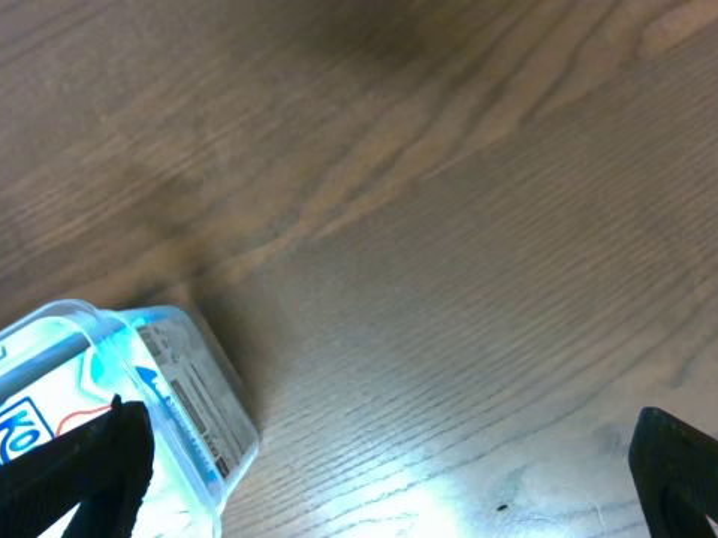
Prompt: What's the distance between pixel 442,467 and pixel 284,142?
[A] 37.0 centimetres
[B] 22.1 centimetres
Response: [B] 22.1 centimetres

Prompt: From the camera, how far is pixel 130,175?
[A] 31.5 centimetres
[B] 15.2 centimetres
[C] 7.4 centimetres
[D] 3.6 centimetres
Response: [A] 31.5 centimetres

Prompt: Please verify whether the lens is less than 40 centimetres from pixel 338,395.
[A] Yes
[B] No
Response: [A] Yes

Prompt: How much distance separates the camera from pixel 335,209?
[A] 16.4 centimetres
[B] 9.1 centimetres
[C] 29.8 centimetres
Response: [C] 29.8 centimetres

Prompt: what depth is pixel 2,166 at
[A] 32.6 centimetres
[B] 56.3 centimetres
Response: [A] 32.6 centimetres

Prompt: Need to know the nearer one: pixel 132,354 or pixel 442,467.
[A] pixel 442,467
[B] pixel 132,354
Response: [B] pixel 132,354

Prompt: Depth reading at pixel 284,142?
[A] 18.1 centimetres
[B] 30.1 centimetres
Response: [B] 30.1 centimetres

